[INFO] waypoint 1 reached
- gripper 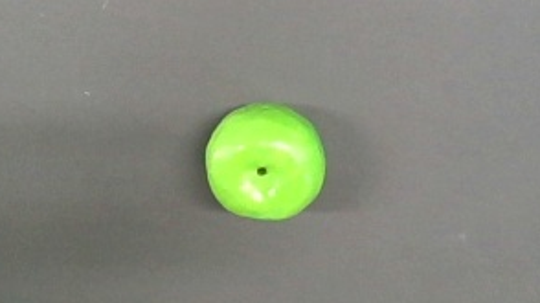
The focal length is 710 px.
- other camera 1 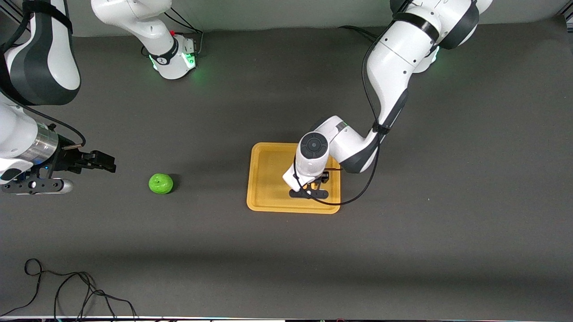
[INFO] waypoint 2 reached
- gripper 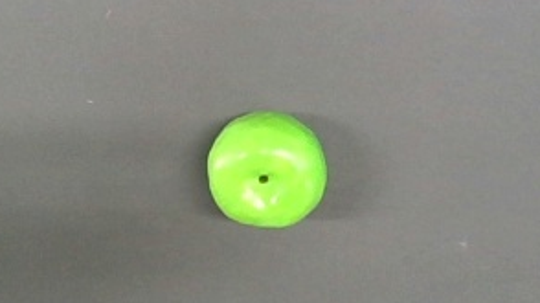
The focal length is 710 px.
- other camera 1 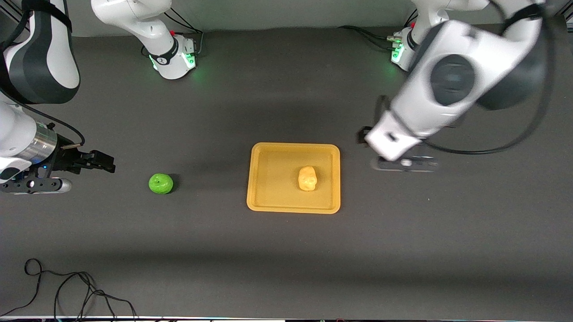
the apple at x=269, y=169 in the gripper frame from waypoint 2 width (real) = 7.9 centimetres.
